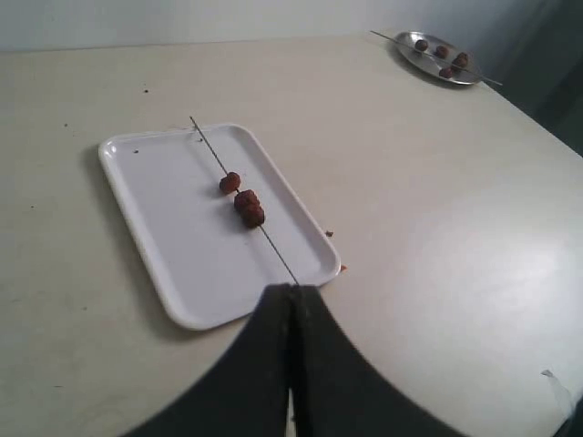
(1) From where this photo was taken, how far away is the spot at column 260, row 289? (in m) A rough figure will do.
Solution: 0.44
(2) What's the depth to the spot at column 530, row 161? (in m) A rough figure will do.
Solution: 0.78
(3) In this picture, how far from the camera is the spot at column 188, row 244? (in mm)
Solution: 455
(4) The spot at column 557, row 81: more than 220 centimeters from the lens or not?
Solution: no
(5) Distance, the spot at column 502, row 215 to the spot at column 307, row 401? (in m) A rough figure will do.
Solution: 0.65
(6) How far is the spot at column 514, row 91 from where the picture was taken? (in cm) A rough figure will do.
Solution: 141
